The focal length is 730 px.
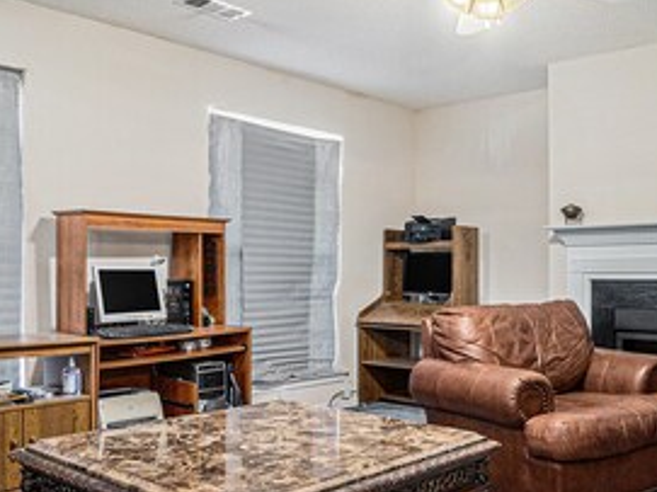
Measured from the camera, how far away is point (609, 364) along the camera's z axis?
3708 millimetres

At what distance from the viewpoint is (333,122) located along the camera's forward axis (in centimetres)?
586

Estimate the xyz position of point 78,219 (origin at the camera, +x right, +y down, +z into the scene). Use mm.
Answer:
(-1280, -132, 4181)

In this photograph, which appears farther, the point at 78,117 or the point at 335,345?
the point at 335,345

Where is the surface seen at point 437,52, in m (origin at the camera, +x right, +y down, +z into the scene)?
(0.73, -1.26, 4.75)

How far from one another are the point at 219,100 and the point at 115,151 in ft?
2.79

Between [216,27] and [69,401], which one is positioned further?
[216,27]

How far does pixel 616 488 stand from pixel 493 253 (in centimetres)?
298

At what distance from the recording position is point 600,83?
462 centimetres

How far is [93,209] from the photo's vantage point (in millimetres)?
4584

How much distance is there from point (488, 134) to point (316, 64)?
1600mm

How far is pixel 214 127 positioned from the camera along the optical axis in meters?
5.20

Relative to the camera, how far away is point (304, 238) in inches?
225

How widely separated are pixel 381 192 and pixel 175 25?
2267 millimetres

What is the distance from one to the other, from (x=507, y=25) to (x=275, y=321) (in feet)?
8.81

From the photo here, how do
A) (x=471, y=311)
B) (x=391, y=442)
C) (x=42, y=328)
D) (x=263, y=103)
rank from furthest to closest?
1. (x=263, y=103)
2. (x=42, y=328)
3. (x=471, y=311)
4. (x=391, y=442)

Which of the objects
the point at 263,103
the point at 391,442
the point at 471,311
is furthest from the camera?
the point at 263,103

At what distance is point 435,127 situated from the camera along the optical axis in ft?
21.0

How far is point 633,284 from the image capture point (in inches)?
172

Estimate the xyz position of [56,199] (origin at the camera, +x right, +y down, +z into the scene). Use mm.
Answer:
(-1474, -248, 4451)

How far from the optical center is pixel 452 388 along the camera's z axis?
342cm

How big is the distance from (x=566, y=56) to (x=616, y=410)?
2.61 meters

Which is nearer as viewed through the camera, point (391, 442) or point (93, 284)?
point (391, 442)
